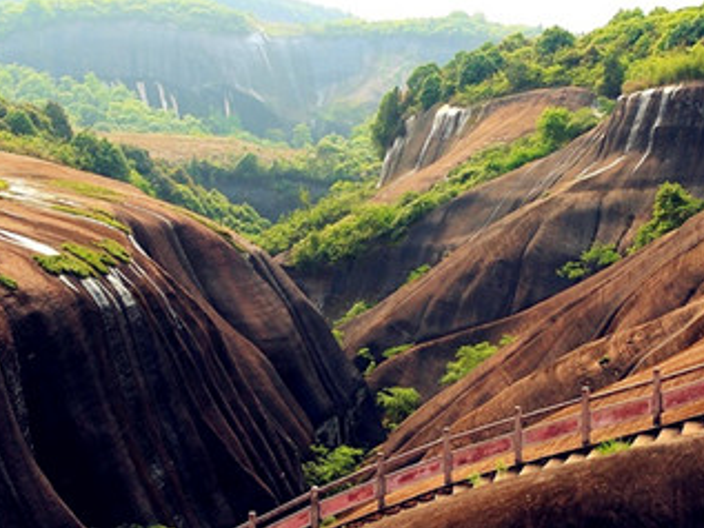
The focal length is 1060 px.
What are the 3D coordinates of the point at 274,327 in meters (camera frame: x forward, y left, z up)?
(45.04, 3.30, -2.72)

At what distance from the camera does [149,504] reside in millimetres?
25706

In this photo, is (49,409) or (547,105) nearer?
(49,409)

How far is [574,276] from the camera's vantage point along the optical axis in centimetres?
5174

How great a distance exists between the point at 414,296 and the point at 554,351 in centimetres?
1805

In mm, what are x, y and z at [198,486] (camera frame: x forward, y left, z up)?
(29080, 4239, -6186)

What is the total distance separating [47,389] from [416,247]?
4126 cm

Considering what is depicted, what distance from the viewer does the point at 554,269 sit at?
172 ft

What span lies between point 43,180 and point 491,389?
22613 mm

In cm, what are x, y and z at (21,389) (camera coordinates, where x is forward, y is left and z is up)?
(2375, 742, -283)

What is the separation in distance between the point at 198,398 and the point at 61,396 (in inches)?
288

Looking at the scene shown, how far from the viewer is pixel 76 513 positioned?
23990mm

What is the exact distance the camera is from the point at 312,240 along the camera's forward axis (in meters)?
67.1

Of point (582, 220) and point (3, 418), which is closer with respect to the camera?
point (3, 418)

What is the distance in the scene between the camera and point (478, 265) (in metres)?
54.0

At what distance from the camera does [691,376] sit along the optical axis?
1827 cm

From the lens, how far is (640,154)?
184ft

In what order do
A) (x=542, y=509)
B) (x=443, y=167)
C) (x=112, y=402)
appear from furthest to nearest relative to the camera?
(x=443, y=167)
(x=112, y=402)
(x=542, y=509)

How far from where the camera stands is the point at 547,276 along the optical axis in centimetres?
5241

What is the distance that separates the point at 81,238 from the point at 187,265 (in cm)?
1318

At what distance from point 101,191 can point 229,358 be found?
12.5 meters

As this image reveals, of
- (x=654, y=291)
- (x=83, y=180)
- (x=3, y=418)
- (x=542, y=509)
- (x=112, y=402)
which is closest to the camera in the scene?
(x=542, y=509)

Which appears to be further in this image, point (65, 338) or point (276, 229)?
point (276, 229)
